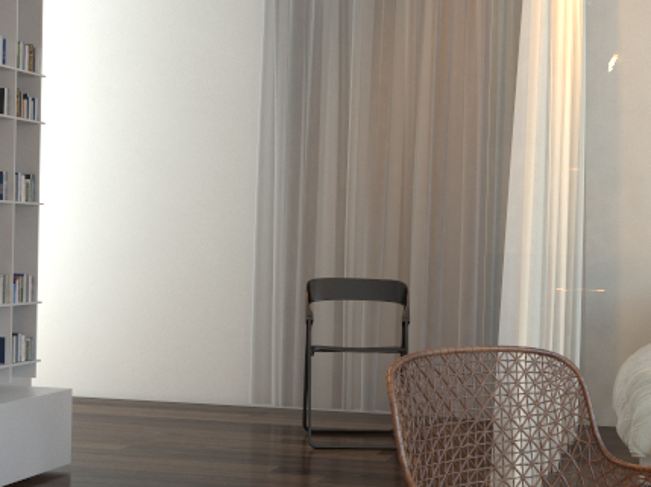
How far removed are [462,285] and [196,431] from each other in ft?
5.06

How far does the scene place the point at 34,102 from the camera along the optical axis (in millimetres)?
5443

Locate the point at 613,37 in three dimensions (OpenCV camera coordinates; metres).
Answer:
(0.83, -0.59, 3.83)

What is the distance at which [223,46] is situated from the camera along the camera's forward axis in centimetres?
767

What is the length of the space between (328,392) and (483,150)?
4.97 ft

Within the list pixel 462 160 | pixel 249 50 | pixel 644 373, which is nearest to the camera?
pixel 644 373

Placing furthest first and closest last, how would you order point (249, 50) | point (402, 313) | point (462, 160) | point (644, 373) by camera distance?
point (249, 50), point (462, 160), point (402, 313), point (644, 373)

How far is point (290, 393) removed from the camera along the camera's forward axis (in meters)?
7.17

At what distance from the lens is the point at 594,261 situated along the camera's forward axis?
12.6 feet

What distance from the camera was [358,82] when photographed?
23.2ft

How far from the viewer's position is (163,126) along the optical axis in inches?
306

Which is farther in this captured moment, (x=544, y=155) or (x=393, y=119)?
(x=393, y=119)

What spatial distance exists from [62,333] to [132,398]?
58 centimetres

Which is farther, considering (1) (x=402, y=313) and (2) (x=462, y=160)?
(2) (x=462, y=160)

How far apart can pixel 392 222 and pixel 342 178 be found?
0.36m

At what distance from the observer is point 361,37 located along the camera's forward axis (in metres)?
7.08

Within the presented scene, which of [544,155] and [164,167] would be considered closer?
[544,155]

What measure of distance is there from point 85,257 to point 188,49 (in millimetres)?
1352

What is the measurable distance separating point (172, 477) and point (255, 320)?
200cm

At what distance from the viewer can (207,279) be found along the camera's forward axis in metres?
7.70

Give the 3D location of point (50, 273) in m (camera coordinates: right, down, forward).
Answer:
(-1.61, 0.18, 7.97)

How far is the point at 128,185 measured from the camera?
25.7 feet

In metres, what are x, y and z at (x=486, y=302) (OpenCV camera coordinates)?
(0.47, 0.17, 3.93)
